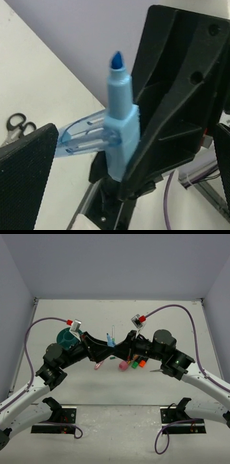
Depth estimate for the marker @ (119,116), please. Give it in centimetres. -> 11.6 cm
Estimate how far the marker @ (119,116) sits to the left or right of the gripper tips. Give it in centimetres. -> left by 0.4 cm
